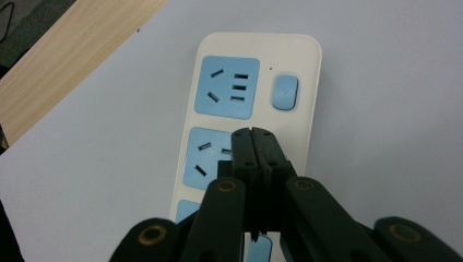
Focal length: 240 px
Which half of the frame is the better place to drop a tool that must not touch the power strip, left or right?
Answer:
Left
Suppose a toy car drives from the power strip straight to the photo's left side. Does it have to cross the middle of the photo?
Answer:
Yes
